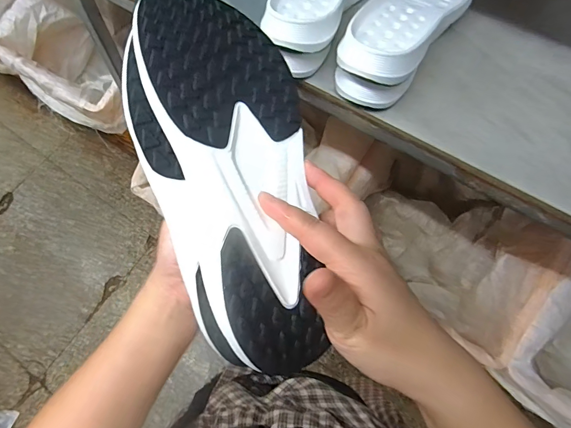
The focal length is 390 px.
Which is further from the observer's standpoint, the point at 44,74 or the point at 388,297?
the point at 44,74

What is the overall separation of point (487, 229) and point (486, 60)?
77.9 centimetres

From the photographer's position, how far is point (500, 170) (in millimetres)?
494

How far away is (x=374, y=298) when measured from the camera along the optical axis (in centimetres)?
22.0

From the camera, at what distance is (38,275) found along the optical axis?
4.581 ft

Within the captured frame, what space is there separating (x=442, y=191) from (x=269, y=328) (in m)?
1.171

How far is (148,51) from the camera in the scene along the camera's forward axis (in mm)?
232

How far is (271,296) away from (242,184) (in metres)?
0.074

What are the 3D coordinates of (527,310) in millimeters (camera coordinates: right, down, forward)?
(495, 201, 872)

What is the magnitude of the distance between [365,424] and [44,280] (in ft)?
4.685

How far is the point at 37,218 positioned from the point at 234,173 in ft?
5.048

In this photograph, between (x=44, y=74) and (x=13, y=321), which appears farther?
(x=13, y=321)

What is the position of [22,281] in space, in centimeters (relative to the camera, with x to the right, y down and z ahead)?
(-102.1, 26.2, 137.0)

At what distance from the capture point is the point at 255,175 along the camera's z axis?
0.256m

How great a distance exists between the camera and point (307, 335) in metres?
0.249

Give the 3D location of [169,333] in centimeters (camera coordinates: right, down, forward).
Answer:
(-9.7, 9.9, 30.9)

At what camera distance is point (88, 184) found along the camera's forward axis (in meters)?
1.532

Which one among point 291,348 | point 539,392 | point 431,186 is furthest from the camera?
point 431,186

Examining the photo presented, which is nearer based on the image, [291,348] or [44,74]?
[291,348]

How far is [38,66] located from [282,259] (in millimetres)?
1198

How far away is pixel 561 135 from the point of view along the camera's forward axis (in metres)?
0.522

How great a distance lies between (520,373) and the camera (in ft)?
2.735

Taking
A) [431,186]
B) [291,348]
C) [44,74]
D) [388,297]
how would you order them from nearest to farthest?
[388,297] → [291,348] → [44,74] → [431,186]
